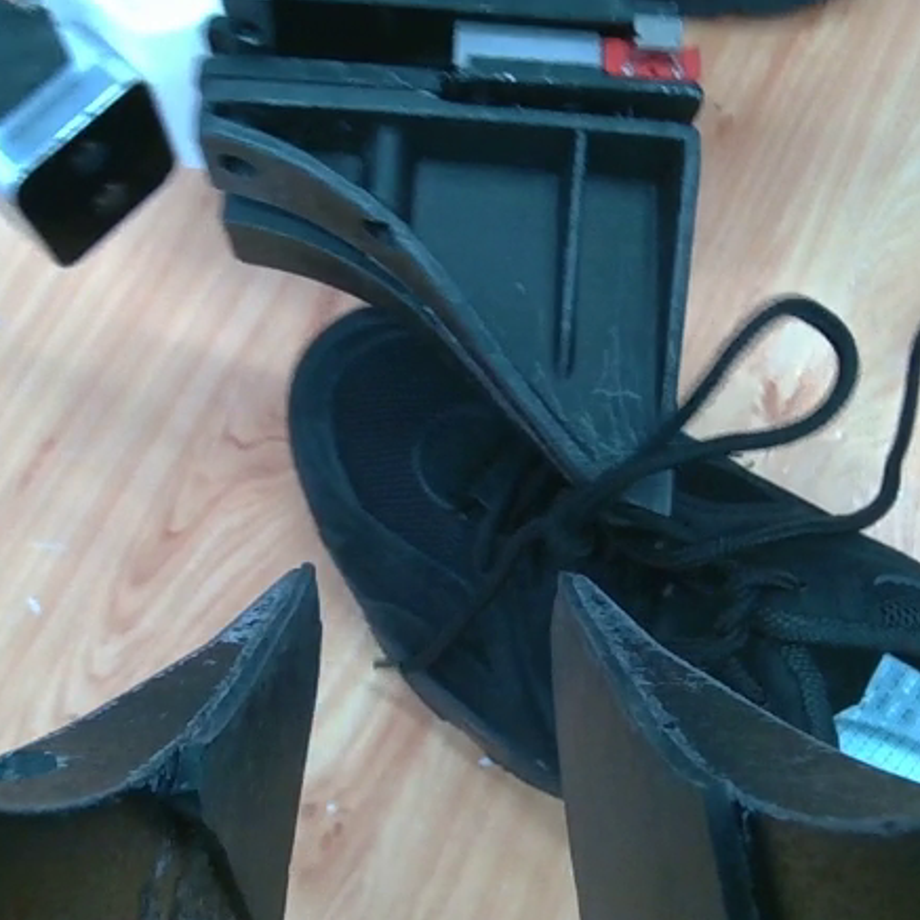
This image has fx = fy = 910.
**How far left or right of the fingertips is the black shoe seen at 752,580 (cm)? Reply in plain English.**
Just about 6.2 centimeters to the right.

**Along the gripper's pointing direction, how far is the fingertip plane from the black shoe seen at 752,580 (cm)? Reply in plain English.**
That'd be 1.8 centimeters.

